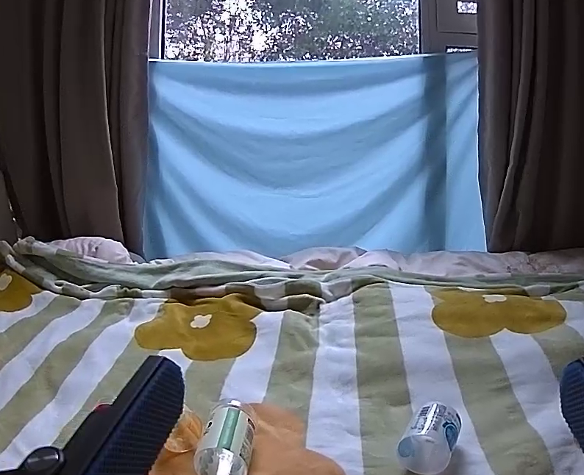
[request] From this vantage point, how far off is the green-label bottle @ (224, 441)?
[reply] Estimated at 453 mm.
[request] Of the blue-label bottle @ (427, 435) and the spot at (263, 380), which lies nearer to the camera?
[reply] Closer: the blue-label bottle @ (427, 435)
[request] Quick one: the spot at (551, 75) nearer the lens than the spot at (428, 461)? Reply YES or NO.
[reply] NO.
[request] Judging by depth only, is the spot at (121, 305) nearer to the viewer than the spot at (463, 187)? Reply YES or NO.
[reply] YES.
